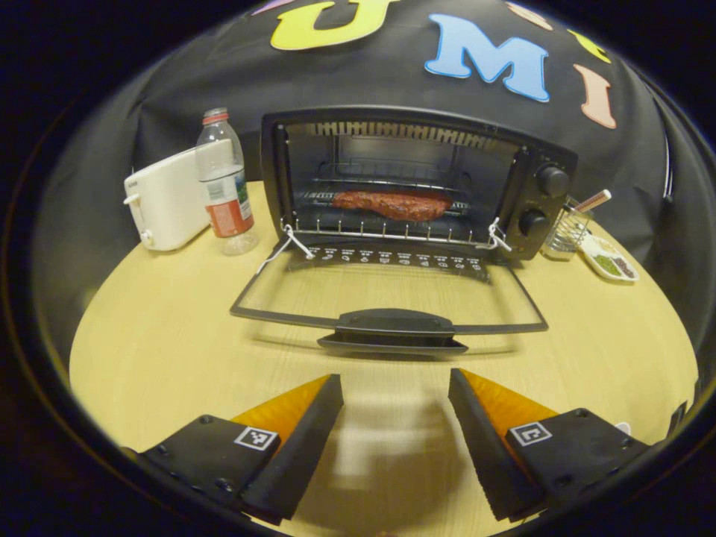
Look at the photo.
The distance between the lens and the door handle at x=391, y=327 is 16 centimetres.
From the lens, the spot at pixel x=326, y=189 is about 38 centimetres away.
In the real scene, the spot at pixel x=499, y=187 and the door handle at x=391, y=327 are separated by 22 centimetres, point to point.
